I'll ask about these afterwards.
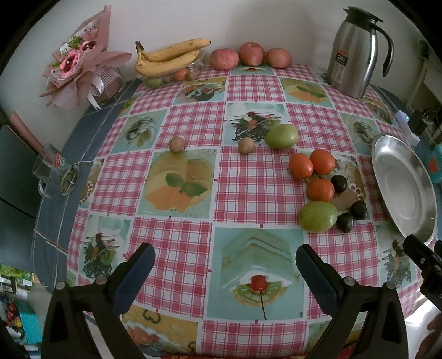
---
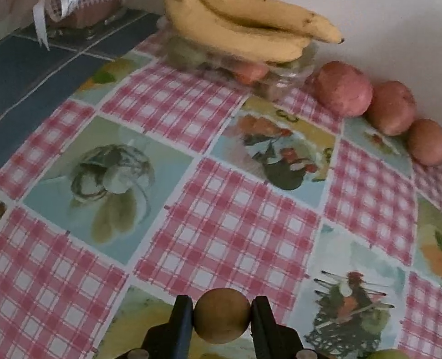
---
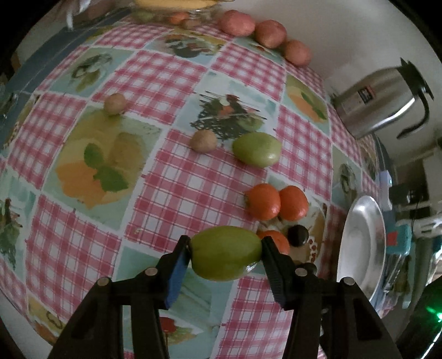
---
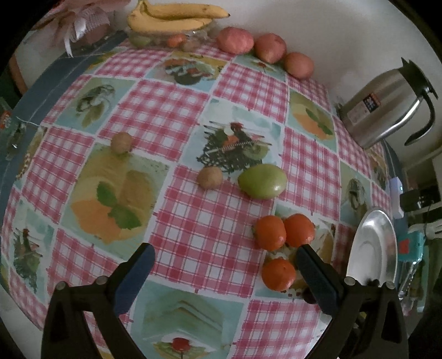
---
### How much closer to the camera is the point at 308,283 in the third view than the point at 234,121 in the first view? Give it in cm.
21.7cm

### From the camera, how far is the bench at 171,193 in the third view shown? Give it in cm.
approx. 15.3cm

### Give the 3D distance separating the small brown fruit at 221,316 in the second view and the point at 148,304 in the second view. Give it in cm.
approx. 9.1cm

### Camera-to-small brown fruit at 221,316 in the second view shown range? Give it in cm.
approx. 10.4cm

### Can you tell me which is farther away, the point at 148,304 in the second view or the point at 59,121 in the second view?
the point at 59,121 in the second view

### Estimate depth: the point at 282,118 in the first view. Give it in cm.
approx. 27.2cm

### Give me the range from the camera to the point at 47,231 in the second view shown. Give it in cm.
approx. 18.5cm

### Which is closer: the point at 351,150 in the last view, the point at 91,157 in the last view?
the point at 91,157 in the last view

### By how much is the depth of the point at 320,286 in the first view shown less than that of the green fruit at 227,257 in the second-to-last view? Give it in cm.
2.8cm

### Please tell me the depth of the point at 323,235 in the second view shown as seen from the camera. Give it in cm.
approx. 23.2cm

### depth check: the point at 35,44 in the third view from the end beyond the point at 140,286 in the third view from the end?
yes

